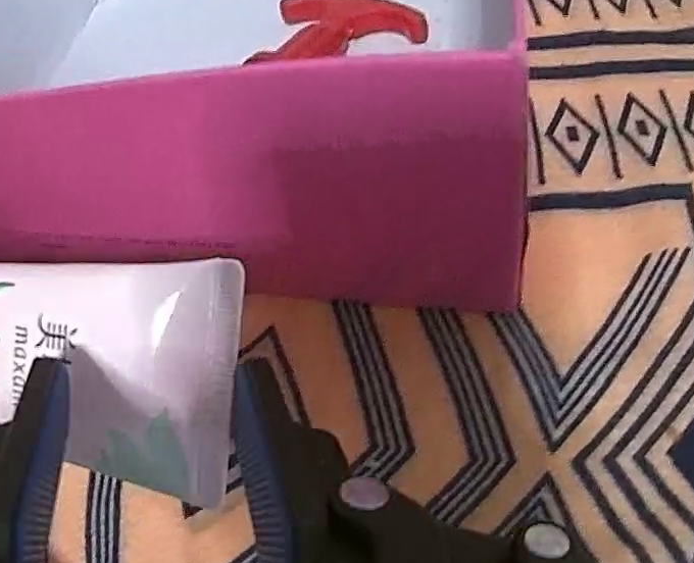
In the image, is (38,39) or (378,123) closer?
(378,123)

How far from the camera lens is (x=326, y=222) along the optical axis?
18.7 cm

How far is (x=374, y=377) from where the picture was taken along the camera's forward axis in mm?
204

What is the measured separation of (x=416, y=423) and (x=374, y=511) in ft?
0.37

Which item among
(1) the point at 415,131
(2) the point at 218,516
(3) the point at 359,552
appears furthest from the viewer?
(2) the point at 218,516

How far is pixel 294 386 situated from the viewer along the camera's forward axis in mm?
208

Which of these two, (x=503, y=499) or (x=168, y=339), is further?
(x=503, y=499)

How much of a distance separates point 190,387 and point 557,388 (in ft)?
0.39

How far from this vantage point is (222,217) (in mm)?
195

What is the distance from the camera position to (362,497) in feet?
0.28

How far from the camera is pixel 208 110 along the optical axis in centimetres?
15.4

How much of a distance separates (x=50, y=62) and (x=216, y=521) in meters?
0.31

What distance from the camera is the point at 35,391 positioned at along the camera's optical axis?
9.7cm

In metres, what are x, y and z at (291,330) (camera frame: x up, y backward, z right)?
(-0.017, -0.220, -0.019)

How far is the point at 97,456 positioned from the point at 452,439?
105 millimetres

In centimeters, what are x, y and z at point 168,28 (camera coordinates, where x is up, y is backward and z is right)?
(15.4, -34.6, -10.2)

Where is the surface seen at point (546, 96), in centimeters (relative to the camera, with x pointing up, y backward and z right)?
(7.6, -25.7, 9.1)

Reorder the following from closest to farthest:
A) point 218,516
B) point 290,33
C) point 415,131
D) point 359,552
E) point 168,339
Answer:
point 359,552 < point 168,339 < point 415,131 < point 218,516 < point 290,33

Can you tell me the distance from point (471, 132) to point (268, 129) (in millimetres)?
51

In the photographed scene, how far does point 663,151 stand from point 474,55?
0.478ft

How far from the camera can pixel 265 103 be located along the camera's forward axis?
14.8 cm

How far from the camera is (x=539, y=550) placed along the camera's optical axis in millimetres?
78

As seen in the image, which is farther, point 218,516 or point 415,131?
point 218,516
